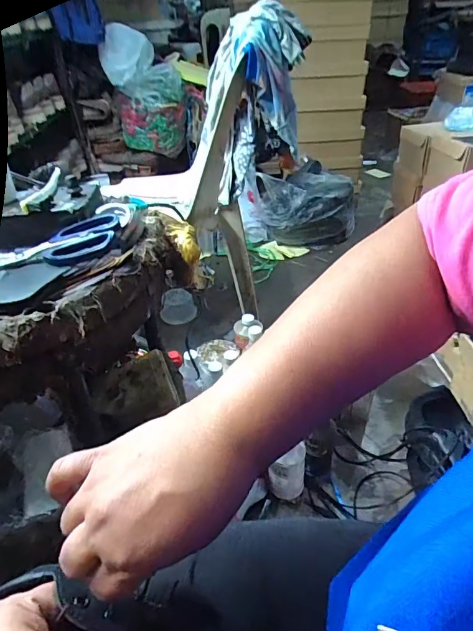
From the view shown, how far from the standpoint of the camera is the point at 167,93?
61.13 inches

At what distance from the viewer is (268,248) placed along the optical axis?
158.6cm

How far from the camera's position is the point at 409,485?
2.654 feet

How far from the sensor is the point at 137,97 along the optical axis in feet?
5.135

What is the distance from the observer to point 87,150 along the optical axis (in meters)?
1.604

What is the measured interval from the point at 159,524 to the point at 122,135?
172.1cm

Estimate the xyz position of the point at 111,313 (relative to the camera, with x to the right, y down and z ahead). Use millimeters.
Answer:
(-121, -2, 398)

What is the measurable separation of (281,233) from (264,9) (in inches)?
34.54

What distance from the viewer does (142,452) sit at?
0.234m

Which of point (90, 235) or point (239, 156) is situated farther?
point (239, 156)

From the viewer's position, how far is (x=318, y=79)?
1.587 metres

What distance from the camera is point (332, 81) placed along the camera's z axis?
1.613 meters

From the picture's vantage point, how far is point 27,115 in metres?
1.245

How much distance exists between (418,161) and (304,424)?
1.058 meters

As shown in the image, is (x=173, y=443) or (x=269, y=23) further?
(x=269, y=23)

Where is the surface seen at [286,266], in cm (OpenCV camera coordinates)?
(18.5, -18.1, 151.7)

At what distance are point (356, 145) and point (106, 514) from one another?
1.849m

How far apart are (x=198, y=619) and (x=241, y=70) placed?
841 millimetres

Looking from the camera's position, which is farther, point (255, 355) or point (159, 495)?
point (255, 355)

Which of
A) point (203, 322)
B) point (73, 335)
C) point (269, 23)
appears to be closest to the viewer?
point (73, 335)

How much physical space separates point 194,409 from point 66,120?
5.096 feet

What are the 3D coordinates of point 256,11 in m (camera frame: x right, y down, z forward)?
(0.038, -0.565, 0.763)

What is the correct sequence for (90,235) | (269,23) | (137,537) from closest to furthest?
(137,537)
(90,235)
(269,23)
